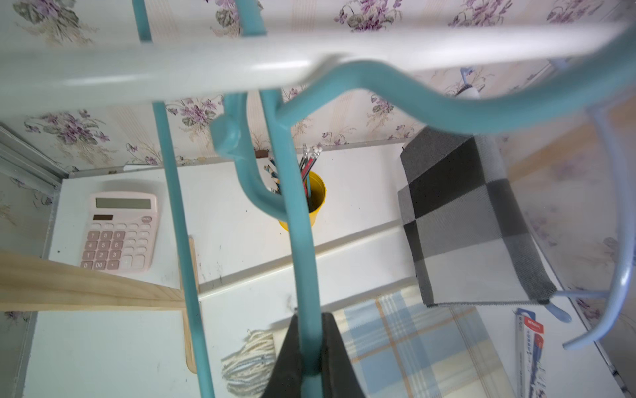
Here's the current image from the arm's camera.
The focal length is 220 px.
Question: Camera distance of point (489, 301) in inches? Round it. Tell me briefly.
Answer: Roughly 12 inches.

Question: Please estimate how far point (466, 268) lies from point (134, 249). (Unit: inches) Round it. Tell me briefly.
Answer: 23 inches

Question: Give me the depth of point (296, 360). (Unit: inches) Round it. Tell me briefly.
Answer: Somewhere near 3 inches.

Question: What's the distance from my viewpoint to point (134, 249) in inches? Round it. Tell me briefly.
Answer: Estimated at 17 inches.

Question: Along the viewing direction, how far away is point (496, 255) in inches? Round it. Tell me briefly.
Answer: Close to 12 inches.

